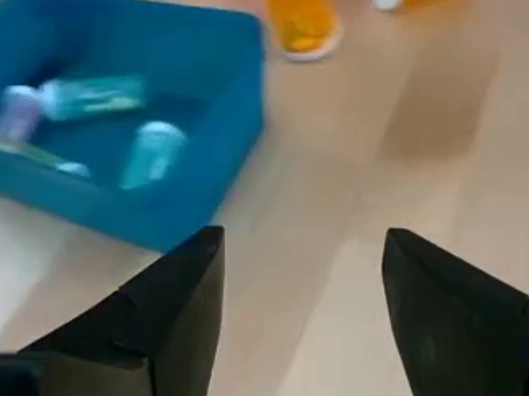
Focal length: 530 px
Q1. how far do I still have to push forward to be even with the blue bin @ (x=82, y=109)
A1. The blue bin @ (x=82, y=109): 23.8 cm.

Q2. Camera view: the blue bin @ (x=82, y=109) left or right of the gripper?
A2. Left, judging by the image.

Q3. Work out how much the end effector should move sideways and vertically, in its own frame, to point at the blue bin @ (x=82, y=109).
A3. Move 12.4 cm left and 2.9 cm down.

